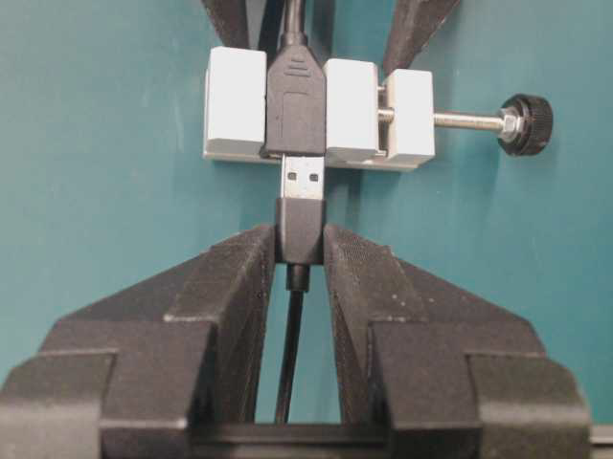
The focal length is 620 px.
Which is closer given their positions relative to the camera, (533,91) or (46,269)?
(46,269)

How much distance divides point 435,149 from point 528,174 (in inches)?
1.40

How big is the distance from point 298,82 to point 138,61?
1.94 inches

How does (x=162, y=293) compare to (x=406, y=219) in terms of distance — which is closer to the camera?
(x=162, y=293)

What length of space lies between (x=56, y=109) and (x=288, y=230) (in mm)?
75

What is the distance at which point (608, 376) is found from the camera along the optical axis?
0.221 metres

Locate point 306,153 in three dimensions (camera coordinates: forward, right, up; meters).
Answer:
(0.174, 0.001, 0.024)

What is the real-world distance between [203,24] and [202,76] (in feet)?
0.052

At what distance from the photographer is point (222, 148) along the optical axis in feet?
0.578

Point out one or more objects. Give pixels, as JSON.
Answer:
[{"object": "USB cable", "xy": [292, 336]}]

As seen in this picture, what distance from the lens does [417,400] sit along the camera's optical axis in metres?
0.070

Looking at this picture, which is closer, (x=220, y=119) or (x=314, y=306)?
(x=220, y=119)

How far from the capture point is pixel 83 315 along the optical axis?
85 millimetres

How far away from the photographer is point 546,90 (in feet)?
0.712

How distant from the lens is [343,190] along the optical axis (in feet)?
0.651

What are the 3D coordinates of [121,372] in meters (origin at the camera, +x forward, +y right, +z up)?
(0.073, -0.021, -0.016)

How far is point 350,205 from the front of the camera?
199 mm

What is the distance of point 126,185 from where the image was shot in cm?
18.2
